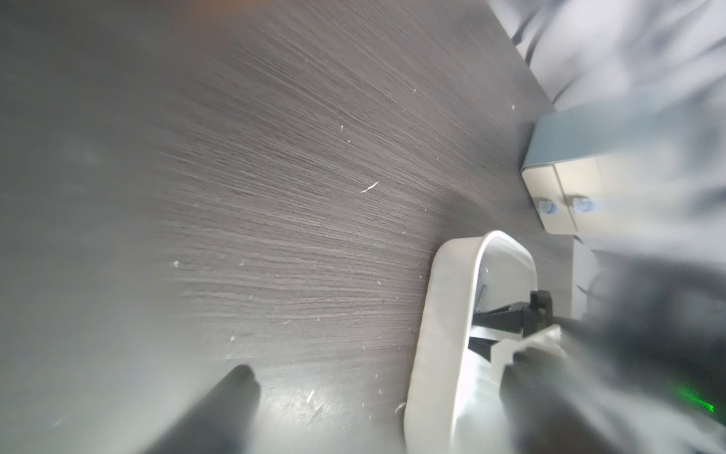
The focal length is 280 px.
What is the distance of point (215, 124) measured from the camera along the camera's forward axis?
0.186 m

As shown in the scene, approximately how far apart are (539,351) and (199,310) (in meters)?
0.258

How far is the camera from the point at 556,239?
596 millimetres

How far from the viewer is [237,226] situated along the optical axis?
0.636 ft

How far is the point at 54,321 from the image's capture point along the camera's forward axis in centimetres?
14.1

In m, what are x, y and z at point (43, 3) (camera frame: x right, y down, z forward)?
(-0.153, -0.100, 0.140)

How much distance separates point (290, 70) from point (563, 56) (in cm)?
58.4

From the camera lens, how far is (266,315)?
8.08 inches

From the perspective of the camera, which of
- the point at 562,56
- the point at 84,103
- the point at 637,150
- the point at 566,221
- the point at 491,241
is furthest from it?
the point at 562,56

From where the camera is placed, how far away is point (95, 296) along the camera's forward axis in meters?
0.150

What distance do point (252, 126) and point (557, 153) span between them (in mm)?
449

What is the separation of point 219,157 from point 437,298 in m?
0.231

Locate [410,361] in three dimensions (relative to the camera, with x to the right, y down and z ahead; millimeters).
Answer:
(51, 134, 301)

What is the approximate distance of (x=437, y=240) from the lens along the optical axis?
333 mm

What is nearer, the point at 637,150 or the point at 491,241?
the point at 491,241

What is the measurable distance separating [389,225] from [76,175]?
0.724 feet

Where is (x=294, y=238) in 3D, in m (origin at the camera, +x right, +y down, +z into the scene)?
(-0.052, 0.008, 0.220)

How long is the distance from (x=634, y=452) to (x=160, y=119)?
3.208ft

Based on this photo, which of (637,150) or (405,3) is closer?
(405,3)

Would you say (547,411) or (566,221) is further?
(566,221)

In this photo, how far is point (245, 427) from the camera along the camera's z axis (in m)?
0.195

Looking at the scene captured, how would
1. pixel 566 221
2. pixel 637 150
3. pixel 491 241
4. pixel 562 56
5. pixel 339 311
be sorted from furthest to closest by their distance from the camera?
pixel 562 56 > pixel 566 221 > pixel 637 150 > pixel 491 241 > pixel 339 311

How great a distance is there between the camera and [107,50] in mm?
154
